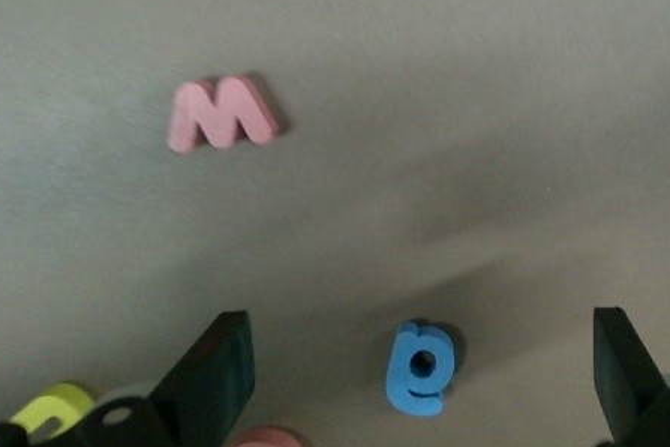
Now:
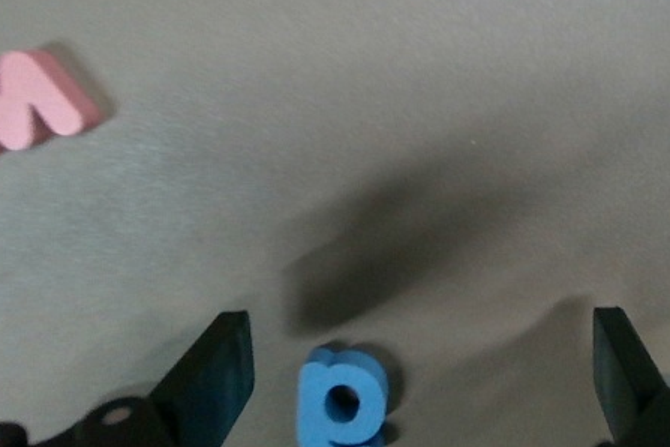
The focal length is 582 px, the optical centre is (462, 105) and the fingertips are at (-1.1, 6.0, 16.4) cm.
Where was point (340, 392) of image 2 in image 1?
[422, 356]
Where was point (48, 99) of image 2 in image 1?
[250, 115]
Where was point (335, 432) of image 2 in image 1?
[413, 384]
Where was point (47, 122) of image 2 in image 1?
[246, 131]
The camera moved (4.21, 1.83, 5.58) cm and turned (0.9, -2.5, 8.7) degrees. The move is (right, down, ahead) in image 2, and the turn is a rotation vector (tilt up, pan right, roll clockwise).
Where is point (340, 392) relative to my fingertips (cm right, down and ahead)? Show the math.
Same point in image 1: (422, 356)
Lens distortion: small
With the camera's turn undone = (422, 356) rotated by (-0.9, 2.5, -8.7) degrees = (487, 368)
Disparity in x = 487 - 340 = 147 px
Pixels from centre = 487 - 462 = 25 px
Depth = (focal length * move right - pixels from centre * move ahead) / disparity = (582 * 4.21 - 25 * 5.58) / 147 = (2450.22 - 139.5) / 147 = 2310.72 / 147 = 15.7 cm
Right of the camera = (x - centre x) * depth / focal length = (340 - 462) * 15.7 / 582 = -3.3 cm
Down from the camera = (y - centre y) * depth / focal length = (392 - 105) * 15.7 / 582 = 7.7 cm
From the fingertips = (right, down, depth) - fingertips = (-3.3, 7.7, 15.7) - (-1.1, 6.0, 16.4) = (-2.2, 1.7, -0.7) cm
Between the fingers? maybe
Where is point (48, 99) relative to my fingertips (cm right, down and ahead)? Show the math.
Same point in image 1: (250, 115)
Lens distortion: small
With the camera's turn undone = (250, 115) rotated by (-0.9, 2.5, -8.7) degrees = (283, 154)
Disparity in x = 283 - 48 = 235 px
Pixels from centre = 283 - 462 = -179 px
Depth = (focal length * move right - pixels from centre * move ahead) / disparity = (582 * 4.21 - (-179) * 5.58) / 235 = (2450.22 - (-998.82)) / 235 = 3449.04 / 235 = 14.7 cm
Right of the camera ≈ -10.6 cm
Down from the camera ≈ -0.2 cm
From the fingertips = (right, down, depth) - fingertips = (-10.6, -0.2, 14.7) - (-1.1, 6.0, 16.4) = (-9.5, -6.2, -1.7) cm
Between the fingers? no
